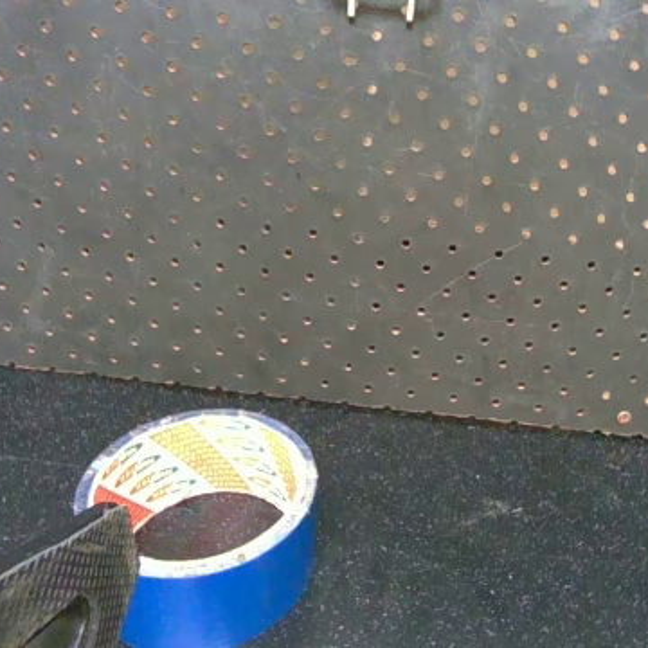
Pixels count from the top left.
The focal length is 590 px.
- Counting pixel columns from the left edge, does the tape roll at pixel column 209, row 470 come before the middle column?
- Yes
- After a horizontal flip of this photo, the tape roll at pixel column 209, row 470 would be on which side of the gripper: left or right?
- Right
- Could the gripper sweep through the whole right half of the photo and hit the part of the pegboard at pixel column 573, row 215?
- Yes
